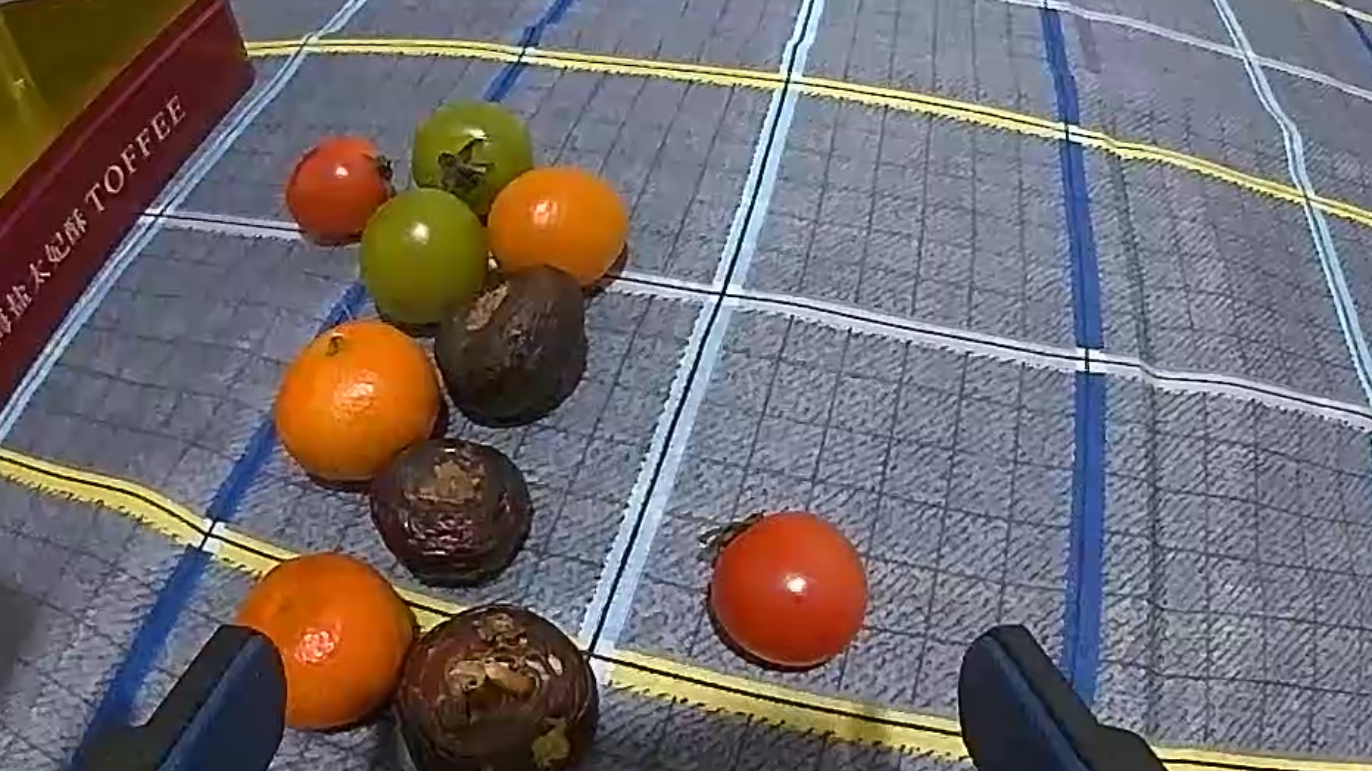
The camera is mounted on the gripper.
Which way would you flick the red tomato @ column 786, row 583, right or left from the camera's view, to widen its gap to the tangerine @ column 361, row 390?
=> right
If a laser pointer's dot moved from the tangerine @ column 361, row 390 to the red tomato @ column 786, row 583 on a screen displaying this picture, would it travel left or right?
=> right
